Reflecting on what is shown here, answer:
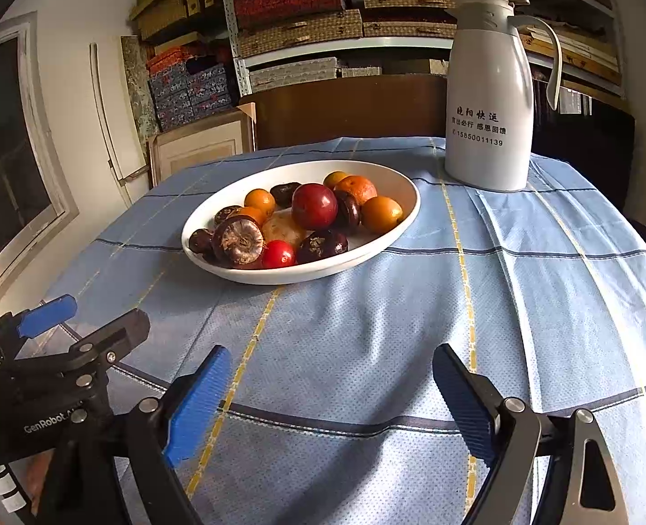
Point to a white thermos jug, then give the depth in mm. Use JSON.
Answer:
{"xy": [489, 95], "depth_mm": 268}

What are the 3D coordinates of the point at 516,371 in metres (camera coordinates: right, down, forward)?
(0.125, 0.070, 0.139)

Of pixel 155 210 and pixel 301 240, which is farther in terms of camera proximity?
pixel 155 210

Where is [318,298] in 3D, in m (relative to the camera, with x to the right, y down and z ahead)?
(-0.004, 0.028, 0.223)

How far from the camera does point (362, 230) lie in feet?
0.864

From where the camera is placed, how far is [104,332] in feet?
0.331

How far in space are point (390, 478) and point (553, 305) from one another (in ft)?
0.606

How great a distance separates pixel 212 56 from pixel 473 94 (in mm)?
1490

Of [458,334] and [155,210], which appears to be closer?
[458,334]

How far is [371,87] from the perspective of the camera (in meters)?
0.966

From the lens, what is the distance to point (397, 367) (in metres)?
0.163

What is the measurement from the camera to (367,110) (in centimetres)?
102.2

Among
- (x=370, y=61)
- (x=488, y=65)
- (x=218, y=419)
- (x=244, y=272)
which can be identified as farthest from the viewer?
(x=370, y=61)

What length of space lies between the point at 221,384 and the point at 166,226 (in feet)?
1.223

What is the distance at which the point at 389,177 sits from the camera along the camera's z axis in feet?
1.081

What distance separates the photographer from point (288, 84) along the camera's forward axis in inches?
41.82

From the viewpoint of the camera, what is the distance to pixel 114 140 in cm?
103.9

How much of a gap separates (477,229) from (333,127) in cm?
98.9
